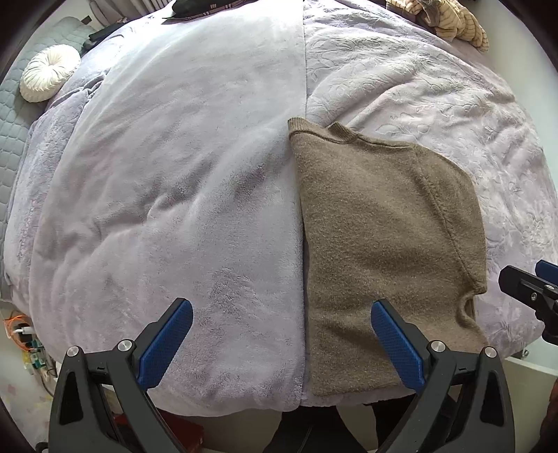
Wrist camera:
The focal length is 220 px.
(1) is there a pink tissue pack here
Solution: no
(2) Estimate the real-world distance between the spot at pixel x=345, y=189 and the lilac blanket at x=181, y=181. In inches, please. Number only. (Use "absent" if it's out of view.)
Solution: 7.4
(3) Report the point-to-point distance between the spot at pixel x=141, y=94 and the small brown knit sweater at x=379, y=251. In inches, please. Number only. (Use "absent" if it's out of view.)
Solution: 17.7
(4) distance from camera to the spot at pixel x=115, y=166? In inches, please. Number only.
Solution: 9.8
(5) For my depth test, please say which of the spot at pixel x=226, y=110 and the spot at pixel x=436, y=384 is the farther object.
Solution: spot at pixel x=226, y=110
